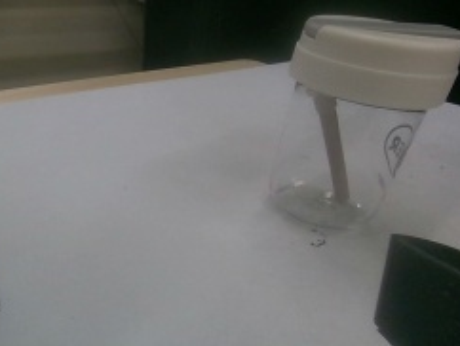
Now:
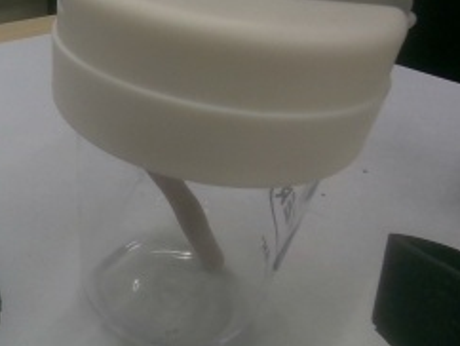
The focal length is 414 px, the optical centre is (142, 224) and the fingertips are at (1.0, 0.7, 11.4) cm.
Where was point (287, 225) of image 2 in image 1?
[397, 167]
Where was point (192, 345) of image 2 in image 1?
[337, 230]
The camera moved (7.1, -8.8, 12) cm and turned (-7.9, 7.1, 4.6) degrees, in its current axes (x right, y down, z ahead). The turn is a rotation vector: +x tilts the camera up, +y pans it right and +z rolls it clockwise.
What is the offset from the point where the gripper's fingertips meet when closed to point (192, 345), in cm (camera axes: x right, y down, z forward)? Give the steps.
Same point in image 1: (337, 230)
Lens distortion: small
Without the rotation = (337, 230) rotated by (7.9, -7.1, -4.6) degrees = (277, 161)
Disparity in y = 161 - 345 = -184 px
Pixels from centre = 161 - 224 = -63 px
Depth = (focal length * move down - pixels from centre * move ahead) / disparity = (414 * (-8.8) - (-63) * 12) / (-184) = (-3643.2 - (-756)) / (-184) = -2887.2 / (-184) = 15.7 cm
Right of the camera = (x - centre x) * depth / focal length = (192 - 142) * 15.7 / 414 = 1.9 cm
Down from the camera = (y - centre y) * depth / focal length = (345 - 224) * 15.7 / 414 = 4.6 cm
Offset = (right, down, depth) - fingertips = (1.9, 4.6, 15.7) - (1.0, 0.7, 11.4) = (0.9, 3.9, 4.3) cm
If I closed now, would that point be between the fingertips? no
